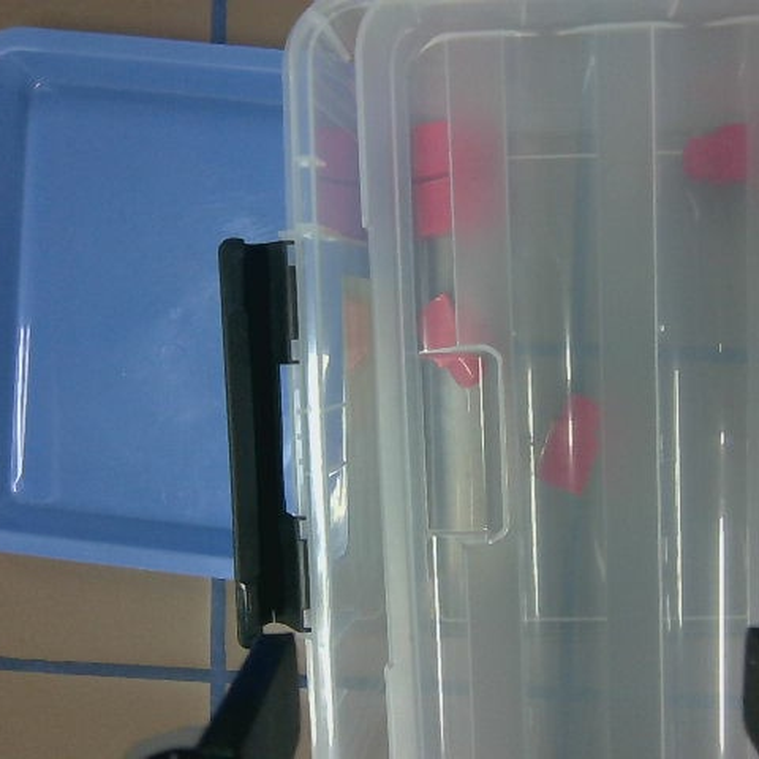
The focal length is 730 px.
1. I need to know whether the blue tray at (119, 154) is less than 700 mm from the hand's fingertips. (Y/N)
Y
